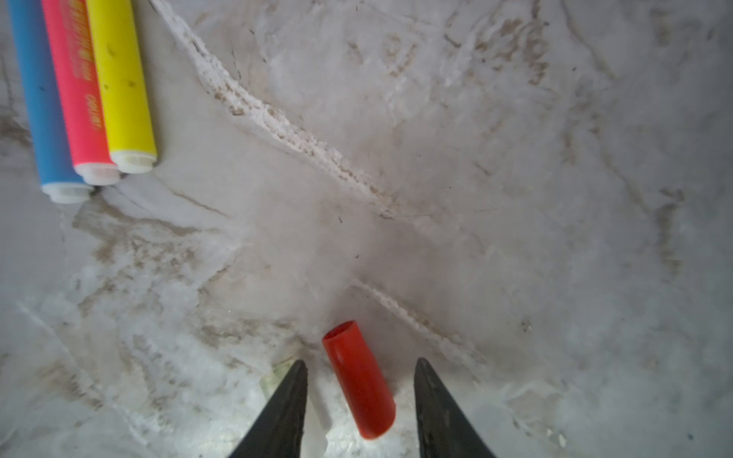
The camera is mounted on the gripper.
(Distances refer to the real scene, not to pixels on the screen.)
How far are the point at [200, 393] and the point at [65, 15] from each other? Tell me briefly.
16.4 cm or so.

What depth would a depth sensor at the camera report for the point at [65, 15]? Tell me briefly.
Roughly 11.0 cm from the viewpoint.

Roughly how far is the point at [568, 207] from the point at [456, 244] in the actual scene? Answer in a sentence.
They're about 4.9 cm apart.

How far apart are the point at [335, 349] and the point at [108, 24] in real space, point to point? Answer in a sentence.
The distance is about 15.8 cm.

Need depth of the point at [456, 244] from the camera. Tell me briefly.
Estimated at 11.1 cm.

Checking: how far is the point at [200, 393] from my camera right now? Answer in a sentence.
I'd say 11.5 cm.

